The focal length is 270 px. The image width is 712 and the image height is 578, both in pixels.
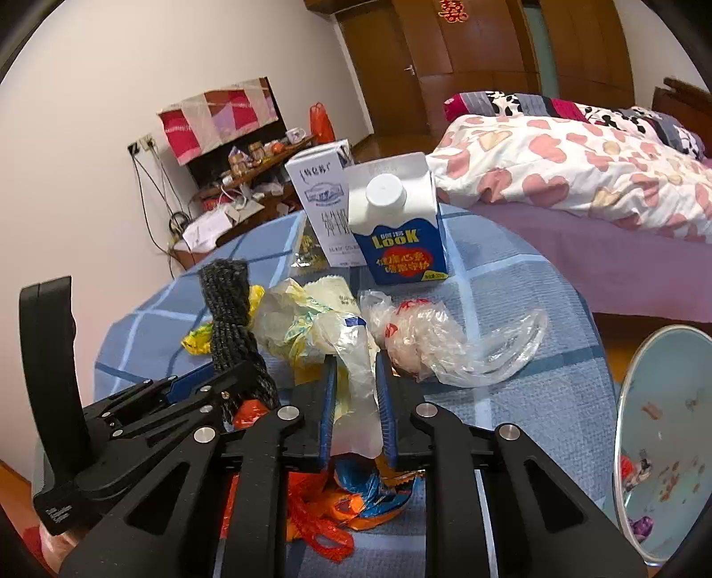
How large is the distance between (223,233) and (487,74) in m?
2.947

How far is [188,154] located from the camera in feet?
3.782

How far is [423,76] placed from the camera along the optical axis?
2284 mm

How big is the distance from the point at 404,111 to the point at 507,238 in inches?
146.58

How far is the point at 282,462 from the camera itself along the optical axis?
0.062 metres

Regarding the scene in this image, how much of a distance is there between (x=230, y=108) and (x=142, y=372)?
1714 mm

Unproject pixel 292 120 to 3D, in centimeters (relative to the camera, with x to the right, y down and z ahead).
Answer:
(-54.7, -155.8, 210.8)

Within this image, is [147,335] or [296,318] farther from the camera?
[147,335]

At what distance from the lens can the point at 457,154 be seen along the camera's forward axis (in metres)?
0.600

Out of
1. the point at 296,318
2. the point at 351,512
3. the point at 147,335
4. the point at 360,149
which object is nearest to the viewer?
the point at 351,512

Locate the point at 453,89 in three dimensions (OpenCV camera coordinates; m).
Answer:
(1.102, -2.204, 2.239)

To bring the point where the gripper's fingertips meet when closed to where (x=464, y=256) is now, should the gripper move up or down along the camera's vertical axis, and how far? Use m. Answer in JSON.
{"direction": "up", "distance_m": 0.070}

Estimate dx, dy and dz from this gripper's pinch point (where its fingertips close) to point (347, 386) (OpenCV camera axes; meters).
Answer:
(-0.003, 0.004, -0.016)

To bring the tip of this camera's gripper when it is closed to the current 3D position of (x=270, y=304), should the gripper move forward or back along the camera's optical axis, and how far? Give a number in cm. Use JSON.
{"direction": "forward", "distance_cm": 3.9}

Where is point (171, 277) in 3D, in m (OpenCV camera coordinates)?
(-1.038, -0.080, 1.339)

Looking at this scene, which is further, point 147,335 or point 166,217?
point 166,217

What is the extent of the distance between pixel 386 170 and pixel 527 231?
54.1cm

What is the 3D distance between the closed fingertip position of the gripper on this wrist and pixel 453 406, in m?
0.076

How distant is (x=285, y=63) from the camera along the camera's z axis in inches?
73.42

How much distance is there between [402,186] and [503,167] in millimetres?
511

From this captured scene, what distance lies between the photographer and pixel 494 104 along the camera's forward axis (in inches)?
40.70

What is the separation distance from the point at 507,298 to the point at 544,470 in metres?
0.172

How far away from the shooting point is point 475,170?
55.9cm

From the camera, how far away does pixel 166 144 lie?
115.3cm

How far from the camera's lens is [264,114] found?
158.2 centimetres

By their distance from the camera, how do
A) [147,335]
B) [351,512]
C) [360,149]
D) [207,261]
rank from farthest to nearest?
[360,149]
[207,261]
[147,335]
[351,512]

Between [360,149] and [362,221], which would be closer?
[362,221]
